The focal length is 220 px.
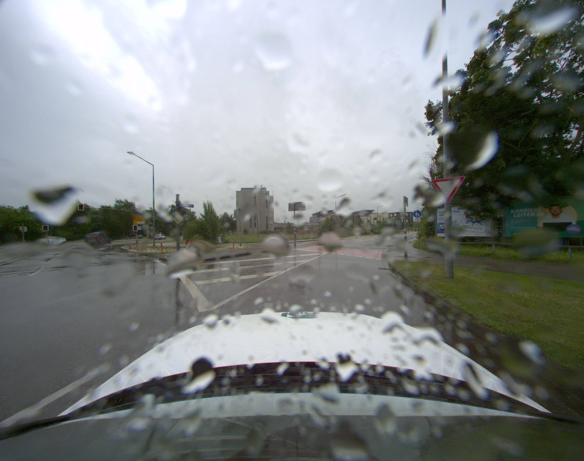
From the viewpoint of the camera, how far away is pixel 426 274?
698cm

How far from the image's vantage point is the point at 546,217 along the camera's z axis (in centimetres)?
1476

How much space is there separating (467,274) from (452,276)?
0.81m

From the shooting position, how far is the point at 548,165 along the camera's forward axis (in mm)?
14231

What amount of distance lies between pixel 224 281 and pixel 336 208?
137 ft

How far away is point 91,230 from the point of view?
61.7 metres

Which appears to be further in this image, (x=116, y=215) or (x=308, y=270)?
(x=116, y=215)

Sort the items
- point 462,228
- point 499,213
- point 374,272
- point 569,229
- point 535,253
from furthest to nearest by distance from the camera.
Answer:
point 499,213 → point 462,228 → point 569,229 → point 535,253 → point 374,272

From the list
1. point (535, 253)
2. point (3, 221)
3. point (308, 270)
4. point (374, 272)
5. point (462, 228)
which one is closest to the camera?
point (374, 272)

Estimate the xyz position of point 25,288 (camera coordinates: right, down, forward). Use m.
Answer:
(-7.57, 1.64, 6.11)

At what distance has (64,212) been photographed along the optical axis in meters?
53.6

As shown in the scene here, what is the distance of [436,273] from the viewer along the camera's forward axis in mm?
7367

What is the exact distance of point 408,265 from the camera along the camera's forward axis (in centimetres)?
916

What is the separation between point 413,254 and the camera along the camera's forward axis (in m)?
13.6

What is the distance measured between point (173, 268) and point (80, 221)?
6409 centimetres

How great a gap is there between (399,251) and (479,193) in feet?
28.2

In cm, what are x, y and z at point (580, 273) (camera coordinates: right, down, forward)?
(935, 144, 719)

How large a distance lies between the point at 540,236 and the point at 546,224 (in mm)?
884

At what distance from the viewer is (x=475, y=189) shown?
55.7 feet

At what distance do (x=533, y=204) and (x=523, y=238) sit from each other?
585 cm

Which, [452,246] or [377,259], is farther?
[452,246]

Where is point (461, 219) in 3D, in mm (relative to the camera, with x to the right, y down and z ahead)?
(13681, -819, 18040)
